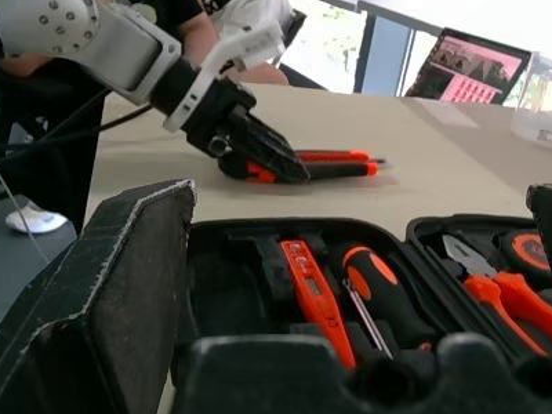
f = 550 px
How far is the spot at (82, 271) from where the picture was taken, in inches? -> That's 2.6 inches.
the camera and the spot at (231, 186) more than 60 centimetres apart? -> no
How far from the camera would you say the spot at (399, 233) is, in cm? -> The spot at (399, 233) sits about 43.0 centimetres away.
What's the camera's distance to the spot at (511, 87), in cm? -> The depth is 97.5 centimetres.
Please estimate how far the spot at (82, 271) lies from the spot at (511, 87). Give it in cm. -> That's roughly 104.7 centimetres.
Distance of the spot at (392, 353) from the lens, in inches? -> I'd say 10.3 inches.
